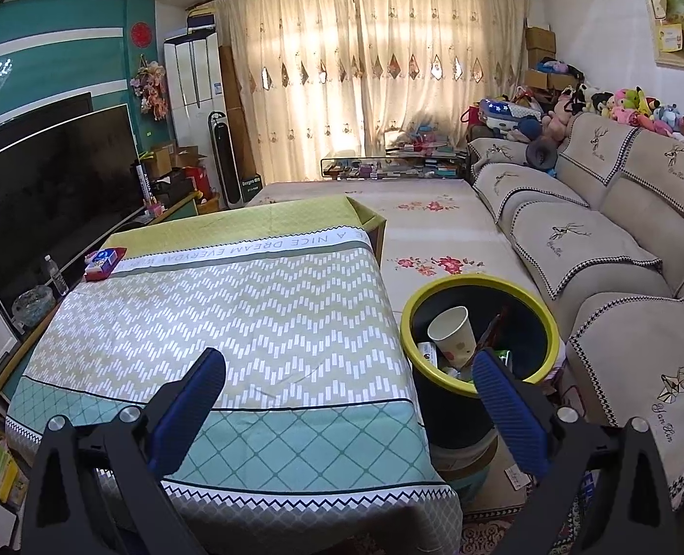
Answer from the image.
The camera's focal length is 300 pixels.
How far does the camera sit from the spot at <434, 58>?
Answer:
The spot at <434, 58> is at a depth of 2.124 m.
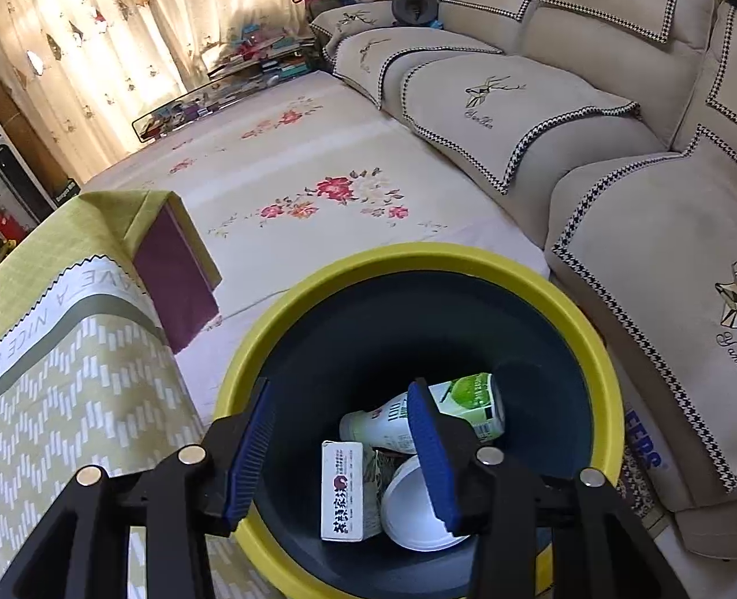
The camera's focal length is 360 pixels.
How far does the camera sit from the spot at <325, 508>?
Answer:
The spot at <325, 508> is at a depth of 0.210 m.
